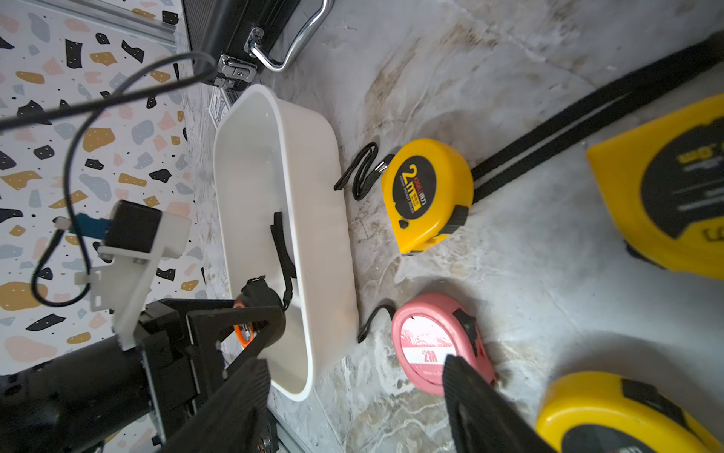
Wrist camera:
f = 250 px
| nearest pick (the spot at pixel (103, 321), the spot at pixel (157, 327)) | The spot at pixel (157, 327). |
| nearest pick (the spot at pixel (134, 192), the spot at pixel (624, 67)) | The spot at pixel (624, 67). |
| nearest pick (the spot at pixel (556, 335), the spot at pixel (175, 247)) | The spot at pixel (556, 335). |
